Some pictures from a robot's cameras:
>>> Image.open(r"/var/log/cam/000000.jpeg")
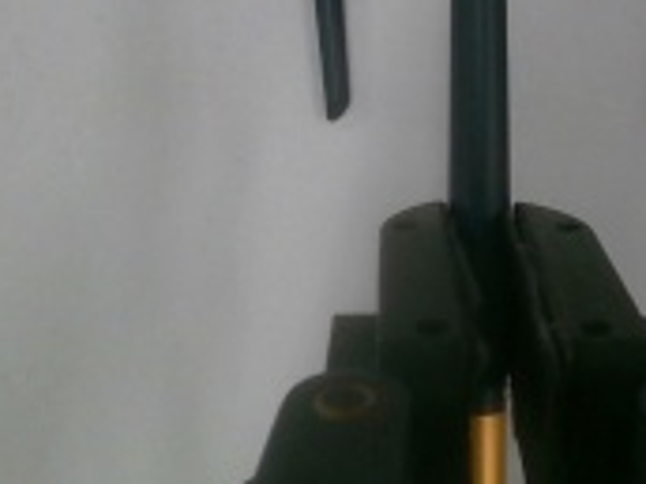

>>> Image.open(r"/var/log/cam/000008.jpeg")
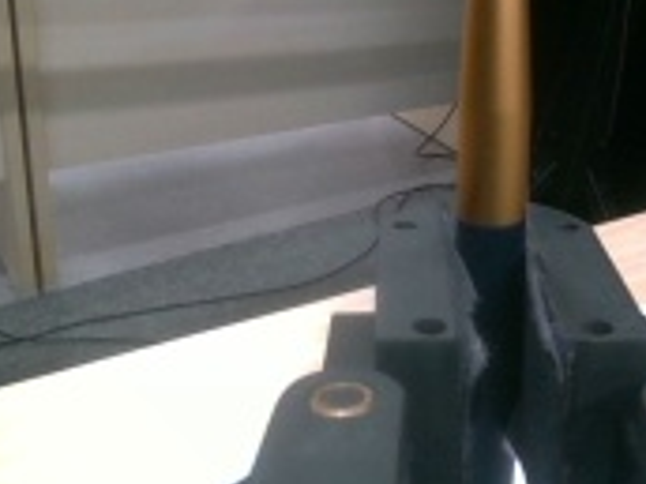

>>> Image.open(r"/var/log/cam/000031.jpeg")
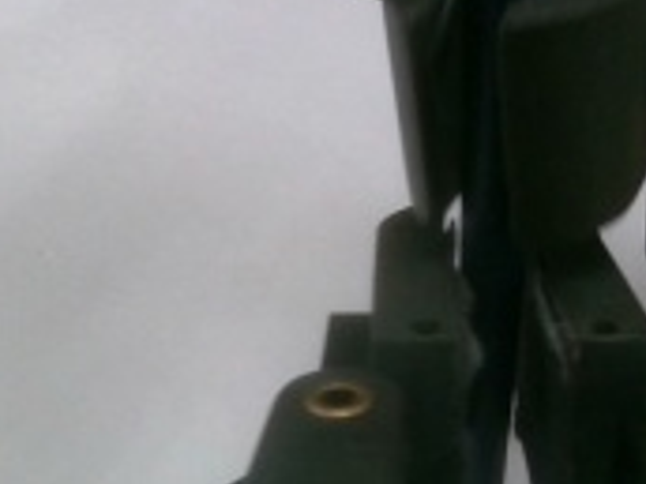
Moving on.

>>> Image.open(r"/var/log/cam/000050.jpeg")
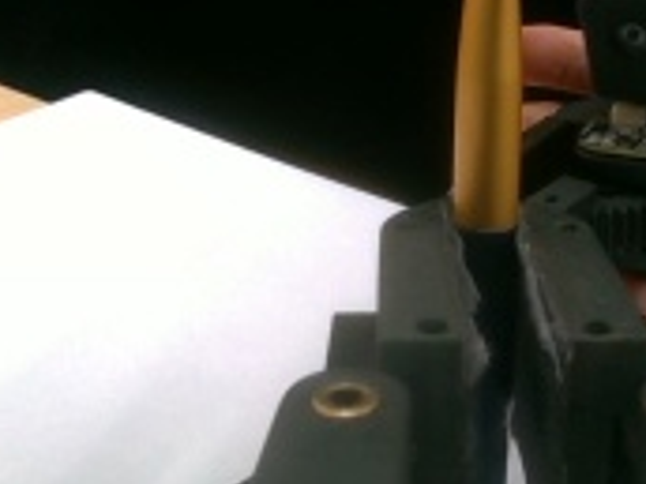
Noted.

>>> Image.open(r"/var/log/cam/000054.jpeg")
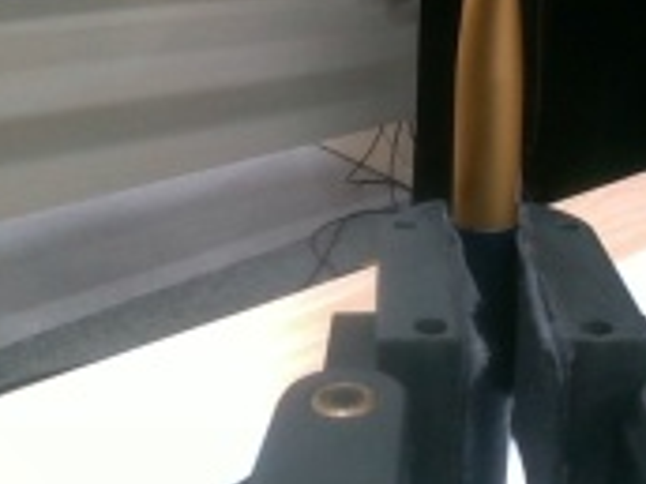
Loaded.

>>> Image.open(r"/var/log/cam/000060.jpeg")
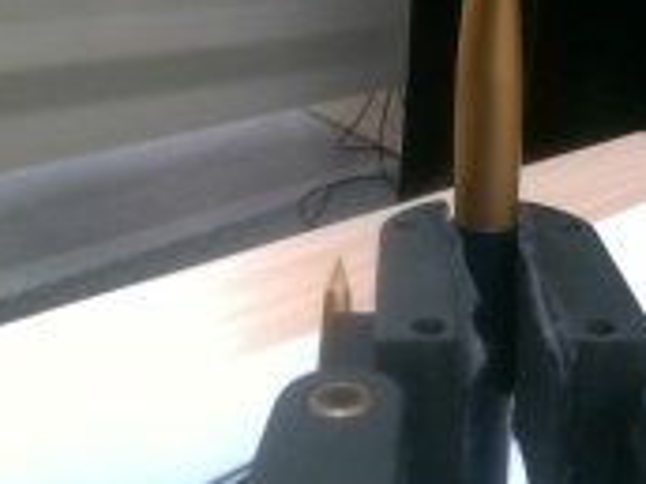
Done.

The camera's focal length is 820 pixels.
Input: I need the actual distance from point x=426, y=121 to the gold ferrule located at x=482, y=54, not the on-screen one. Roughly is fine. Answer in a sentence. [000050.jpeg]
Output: The distance is about 110 cm.
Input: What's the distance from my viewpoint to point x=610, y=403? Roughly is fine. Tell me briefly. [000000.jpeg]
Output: Around 7 cm.
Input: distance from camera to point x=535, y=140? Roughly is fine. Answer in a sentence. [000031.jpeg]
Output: That's 7 cm.
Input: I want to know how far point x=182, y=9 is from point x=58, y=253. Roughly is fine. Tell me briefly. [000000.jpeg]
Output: Somewhere around 6 cm.
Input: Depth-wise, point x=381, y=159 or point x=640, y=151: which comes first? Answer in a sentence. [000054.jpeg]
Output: Point x=640, y=151 is the nearer one.
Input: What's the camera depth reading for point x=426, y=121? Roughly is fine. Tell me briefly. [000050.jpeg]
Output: Looks like 118 cm.
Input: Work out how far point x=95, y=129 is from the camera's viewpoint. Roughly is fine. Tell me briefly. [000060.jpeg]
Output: Maybe 150 cm.
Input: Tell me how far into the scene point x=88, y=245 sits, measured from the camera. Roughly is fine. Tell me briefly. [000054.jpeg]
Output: Around 179 cm.
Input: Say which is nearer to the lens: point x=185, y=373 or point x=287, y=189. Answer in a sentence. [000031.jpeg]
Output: The nearer one is point x=185, y=373.
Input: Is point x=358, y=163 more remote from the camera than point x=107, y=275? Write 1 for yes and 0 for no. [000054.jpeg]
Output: 1
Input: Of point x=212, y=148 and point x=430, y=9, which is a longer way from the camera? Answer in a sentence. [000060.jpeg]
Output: Point x=212, y=148 lies farther out.
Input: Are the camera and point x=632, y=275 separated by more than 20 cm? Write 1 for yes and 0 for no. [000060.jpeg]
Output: 1
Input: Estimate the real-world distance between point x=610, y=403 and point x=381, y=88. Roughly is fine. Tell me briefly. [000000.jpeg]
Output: Straight line: 12 cm.
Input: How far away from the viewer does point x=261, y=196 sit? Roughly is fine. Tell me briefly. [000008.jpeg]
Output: About 188 cm.
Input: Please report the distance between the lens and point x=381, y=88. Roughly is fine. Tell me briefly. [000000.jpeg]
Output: Estimated at 18 cm.
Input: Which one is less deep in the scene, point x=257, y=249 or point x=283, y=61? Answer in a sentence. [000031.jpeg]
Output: That would be point x=257, y=249.
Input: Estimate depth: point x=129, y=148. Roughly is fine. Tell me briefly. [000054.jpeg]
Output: 153 cm from the camera.
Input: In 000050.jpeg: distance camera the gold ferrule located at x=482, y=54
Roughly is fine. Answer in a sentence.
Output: The gold ferrule located at x=482, y=54 sits about 10 cm away.
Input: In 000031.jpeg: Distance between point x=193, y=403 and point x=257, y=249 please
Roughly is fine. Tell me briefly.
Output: Roughly 7 cm in a straight line.
